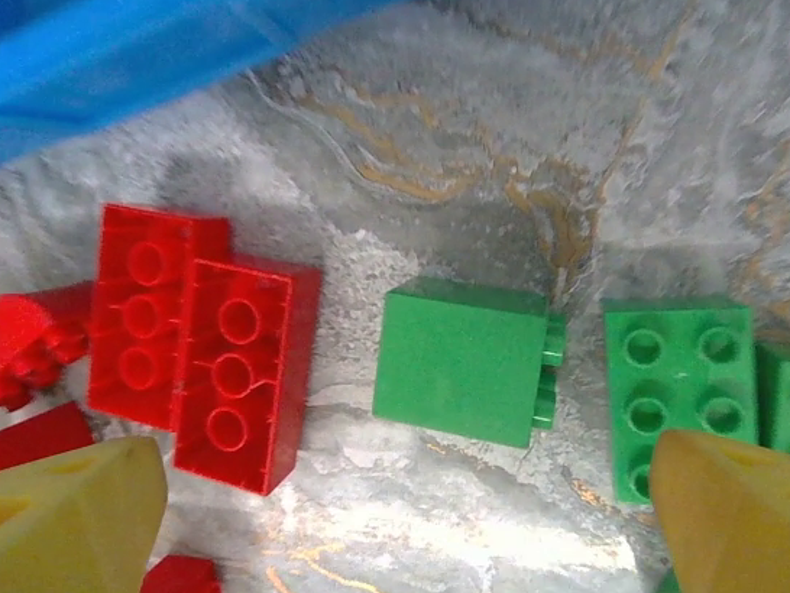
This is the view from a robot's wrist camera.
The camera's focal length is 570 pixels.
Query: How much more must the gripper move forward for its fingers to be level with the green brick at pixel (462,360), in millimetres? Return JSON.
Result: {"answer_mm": 39}
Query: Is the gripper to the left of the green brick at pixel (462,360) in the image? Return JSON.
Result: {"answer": true}
